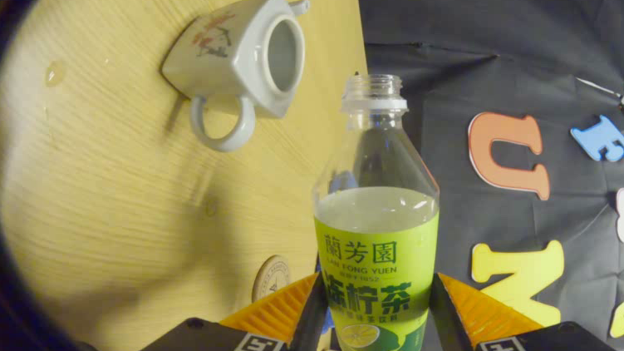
Quick check: how far is point (552,288) from point (544,289)?
a) 3 cm
b) 5 cm
Answer:
a)
How far off is point (543,221) from whoever took this picture?
a) 93 cm
b) 54 cm
Answer:
b)
Which is the more faraway one, point (512,159) or point (437,62)?
a) point (512,159)
b) point (437,62)
Answer:
b)
